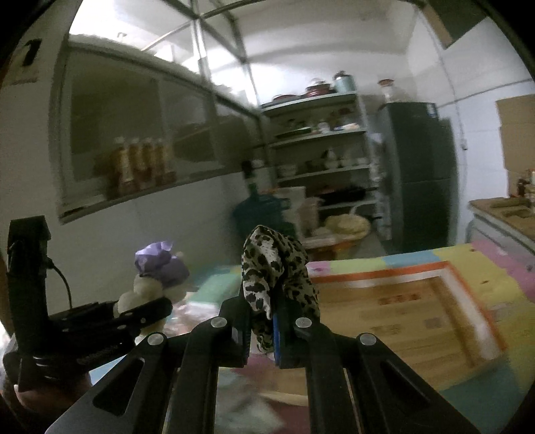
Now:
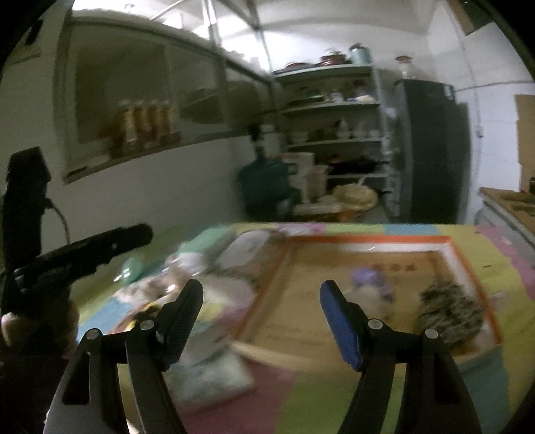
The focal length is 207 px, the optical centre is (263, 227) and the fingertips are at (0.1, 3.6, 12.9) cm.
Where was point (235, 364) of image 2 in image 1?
[265, 409]
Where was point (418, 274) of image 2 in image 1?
[422, 303]
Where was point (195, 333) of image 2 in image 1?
[220, 385]
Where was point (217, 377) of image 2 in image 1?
[248, 422]
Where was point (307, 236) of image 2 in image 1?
[312, 277]
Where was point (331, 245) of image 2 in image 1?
[336, 284]
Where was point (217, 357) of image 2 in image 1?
[246, 405]
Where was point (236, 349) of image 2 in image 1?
[263, 396]
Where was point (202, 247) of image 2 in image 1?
[211, 297]
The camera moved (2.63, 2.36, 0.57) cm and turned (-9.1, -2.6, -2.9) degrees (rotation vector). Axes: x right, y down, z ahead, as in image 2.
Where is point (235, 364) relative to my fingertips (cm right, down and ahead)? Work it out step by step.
Same point in image 1: (265, 409)
Lens distortion: too large to triangulate
Depth by eye: about 16.7 cm
Right of the camera: about -2.7 cm
Down from the camera: about 13.2 cm
From the fingertips = (right, down, depth) - fingertips = (-2.7, 13.2, 16.7) - (0.1, 3.6, 12.9) = (-2.8, 9.6, 3.8) cm
Between the fingers? no
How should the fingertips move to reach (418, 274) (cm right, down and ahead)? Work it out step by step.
Same point in image 1: (422, 303)
Lens distortion: too large to triangulate
Depth by eye: about 23.6 cm
Right of the camera: about 22.9 cm
Down from the camera: about 7.0 cm
From the fingertips = (right, down, depth) - fingertips = (22.9, 7.0, 23.6) - (0.1, 3.6, 12.9) = (22.8, 3.4, 10.7) cm
Between the fingers? no
